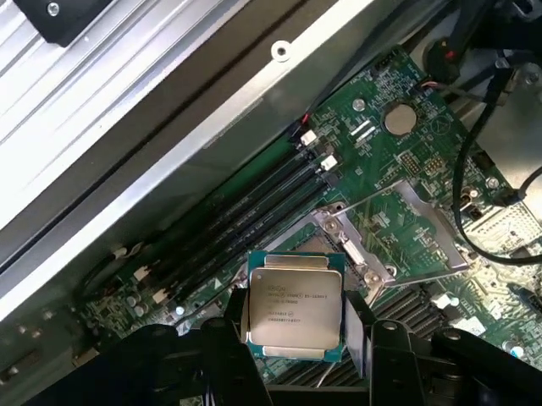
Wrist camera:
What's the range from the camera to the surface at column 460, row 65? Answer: The camera is 22.4 cm from the surface at column 460, row 65.
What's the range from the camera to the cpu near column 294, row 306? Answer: The camera is 13.9 cm from the cpu near column 294, row 306.
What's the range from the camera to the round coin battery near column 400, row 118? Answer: The camera is 21.4 cm from the round coin battery near column 400, row 118.
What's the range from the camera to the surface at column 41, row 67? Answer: The camera is 26.3 cm from the surface at column 41, row 67.
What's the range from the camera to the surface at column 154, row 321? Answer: The camera is 25.3 cm from the surface at column 154, row 321.
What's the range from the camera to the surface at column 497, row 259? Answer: The camera is 21.2 cm from the surface at column 497, row 259.
